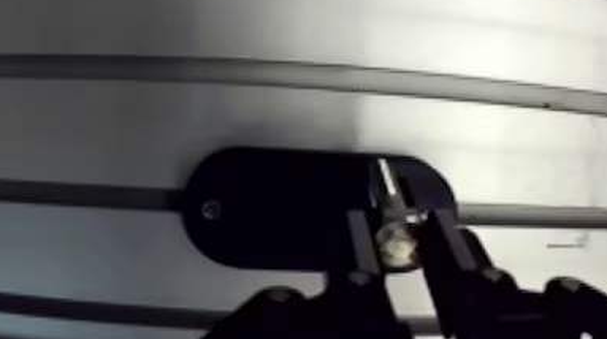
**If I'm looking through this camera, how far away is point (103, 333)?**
The camera is 24.0 cm from point (103, 333).

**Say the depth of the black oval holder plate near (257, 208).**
I'd say 21.7 cm.

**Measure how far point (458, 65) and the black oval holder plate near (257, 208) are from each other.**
Around 9.3 cm.

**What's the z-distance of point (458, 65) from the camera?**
Estimated at 22.6 cm.

